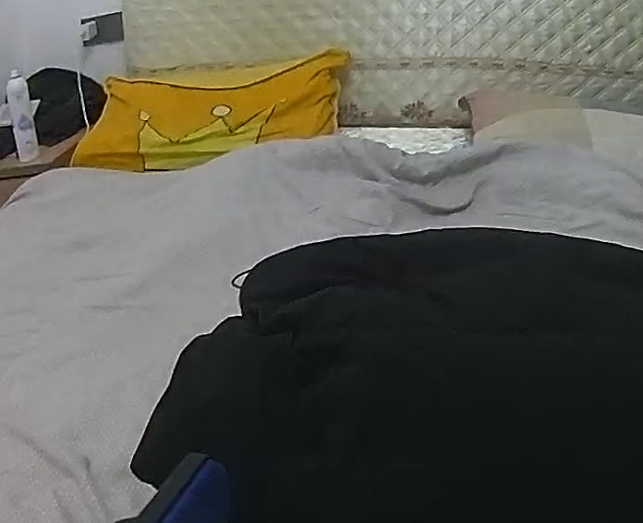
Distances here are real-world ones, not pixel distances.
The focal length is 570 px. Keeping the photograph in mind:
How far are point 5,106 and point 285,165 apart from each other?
3.454 feet

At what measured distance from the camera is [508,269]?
42.3 cm

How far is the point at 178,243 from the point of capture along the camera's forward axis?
0.788m

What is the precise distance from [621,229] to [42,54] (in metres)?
1.628

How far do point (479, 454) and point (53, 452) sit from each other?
0.407 m

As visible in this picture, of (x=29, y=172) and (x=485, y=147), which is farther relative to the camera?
(x=29, y=172)

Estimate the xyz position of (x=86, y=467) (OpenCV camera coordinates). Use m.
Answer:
(-0.228, 0.180, 0.474)

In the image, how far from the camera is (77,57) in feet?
4.946

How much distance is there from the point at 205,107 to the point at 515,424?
1.074 meters

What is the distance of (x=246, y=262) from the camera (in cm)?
74.1

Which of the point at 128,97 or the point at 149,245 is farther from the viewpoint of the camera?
the point at 128,97

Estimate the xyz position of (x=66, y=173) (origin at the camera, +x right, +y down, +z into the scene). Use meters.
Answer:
(-0.534, -0.181, 1.080)

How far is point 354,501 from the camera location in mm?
329

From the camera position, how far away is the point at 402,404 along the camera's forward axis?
0.342 m

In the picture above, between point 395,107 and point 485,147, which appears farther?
point 395,107

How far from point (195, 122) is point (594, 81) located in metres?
0.917

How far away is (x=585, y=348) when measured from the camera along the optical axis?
1.136 feet

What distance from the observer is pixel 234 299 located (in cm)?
68.3

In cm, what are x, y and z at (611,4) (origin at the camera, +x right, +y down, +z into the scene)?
(63.1, -61.6, 110.0)

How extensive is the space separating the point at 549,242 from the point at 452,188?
43.2 centimetres

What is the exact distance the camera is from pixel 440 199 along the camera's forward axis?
0.861 m

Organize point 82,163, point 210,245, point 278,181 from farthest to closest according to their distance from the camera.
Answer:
point 82,163
point 278,181
point 210,245

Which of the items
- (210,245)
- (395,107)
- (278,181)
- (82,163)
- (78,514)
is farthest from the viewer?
(395,107)
